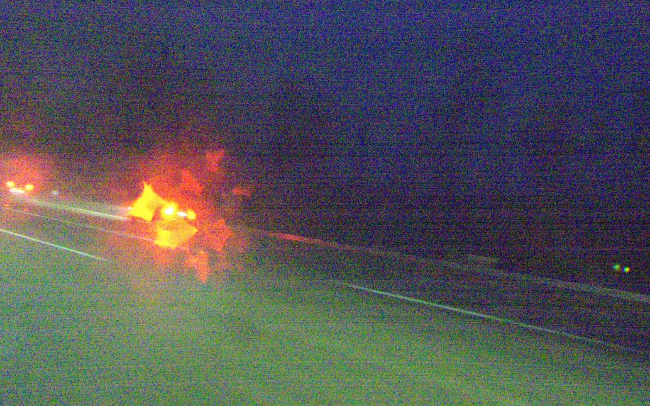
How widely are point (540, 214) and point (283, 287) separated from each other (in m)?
20.4

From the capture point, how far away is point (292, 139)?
53040mm

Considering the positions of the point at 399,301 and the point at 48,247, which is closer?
the point at 399,301

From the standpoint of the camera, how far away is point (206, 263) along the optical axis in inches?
420

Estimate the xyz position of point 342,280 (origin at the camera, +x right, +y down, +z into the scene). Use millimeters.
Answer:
(482, 2019, 10965)

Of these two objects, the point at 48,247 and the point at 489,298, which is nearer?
the point at 48,247

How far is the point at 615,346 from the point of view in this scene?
6.82m

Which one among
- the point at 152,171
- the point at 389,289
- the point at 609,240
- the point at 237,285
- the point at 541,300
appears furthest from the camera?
the point at 152,171

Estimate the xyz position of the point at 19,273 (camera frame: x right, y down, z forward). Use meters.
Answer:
(-4.90, 1.11, 6.89)

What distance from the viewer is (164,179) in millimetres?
47402

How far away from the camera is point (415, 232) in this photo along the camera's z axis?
44.0 m

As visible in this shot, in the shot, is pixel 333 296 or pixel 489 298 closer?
pixel 333 296

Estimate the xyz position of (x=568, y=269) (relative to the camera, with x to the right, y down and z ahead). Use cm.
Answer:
(1430, 375, 2306)

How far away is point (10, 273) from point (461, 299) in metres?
9.73

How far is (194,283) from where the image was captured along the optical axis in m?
7.81

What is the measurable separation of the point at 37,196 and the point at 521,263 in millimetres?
43195

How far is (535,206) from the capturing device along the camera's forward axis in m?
24.7

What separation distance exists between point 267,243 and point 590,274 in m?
20.7

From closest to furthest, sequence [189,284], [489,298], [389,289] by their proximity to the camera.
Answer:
[189,284]
[389,289]
[489,298]

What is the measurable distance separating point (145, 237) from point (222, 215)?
2770 cm

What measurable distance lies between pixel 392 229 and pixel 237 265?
46.4 m

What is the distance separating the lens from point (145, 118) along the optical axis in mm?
46170

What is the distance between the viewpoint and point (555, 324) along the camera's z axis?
825 cm
